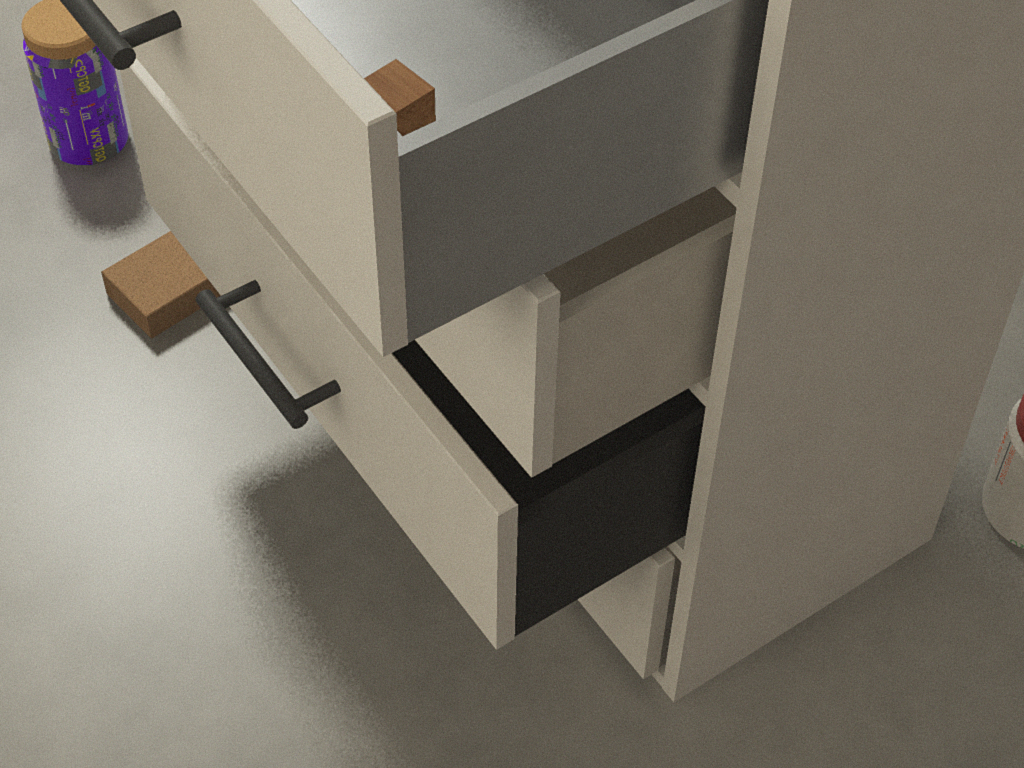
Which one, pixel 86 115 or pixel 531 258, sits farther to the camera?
pixel 86 115

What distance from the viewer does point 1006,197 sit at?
95.2 cm

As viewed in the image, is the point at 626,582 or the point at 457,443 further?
the point at 626,582

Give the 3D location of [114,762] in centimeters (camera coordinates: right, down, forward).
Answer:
(-24.4, 23.2, 113.4)

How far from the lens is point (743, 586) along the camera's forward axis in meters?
1.10

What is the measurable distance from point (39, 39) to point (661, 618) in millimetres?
635

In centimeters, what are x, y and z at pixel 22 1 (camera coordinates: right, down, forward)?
(-41.5, -32.4, 156.8)

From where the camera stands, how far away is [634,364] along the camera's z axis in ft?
2.90

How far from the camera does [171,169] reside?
1.12 m

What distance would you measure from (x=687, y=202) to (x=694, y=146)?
22.3cm

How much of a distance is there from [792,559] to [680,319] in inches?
11.37

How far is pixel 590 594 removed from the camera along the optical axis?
3.835 ft

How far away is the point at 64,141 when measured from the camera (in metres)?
1.42

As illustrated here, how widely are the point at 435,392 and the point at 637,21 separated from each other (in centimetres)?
31.0

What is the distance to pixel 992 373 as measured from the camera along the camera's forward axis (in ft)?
4.37

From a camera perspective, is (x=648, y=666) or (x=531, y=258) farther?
(x=648, y=666)

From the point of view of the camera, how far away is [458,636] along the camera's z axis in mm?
1191
